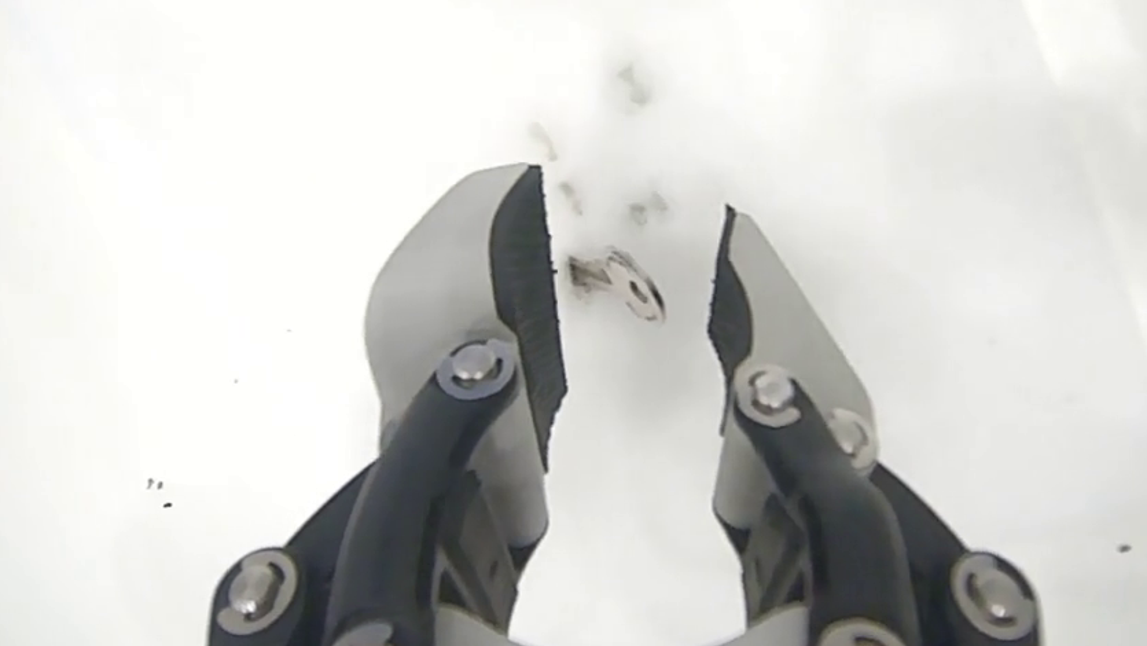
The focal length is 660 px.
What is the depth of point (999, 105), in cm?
14.7
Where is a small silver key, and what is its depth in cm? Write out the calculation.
Position in the image: (620, 283)
Edges: (566, 258), (663, 298)
Span in the image = √((663 - 566)² + (298 - 258)²) = 105 px
Physical span ≈ 2.7 cm
Depth = focal length × physical span / span in the image = 660 × 2.7 / 105 = 17.0 cm
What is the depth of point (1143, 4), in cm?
13.6
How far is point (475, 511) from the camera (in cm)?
7.8
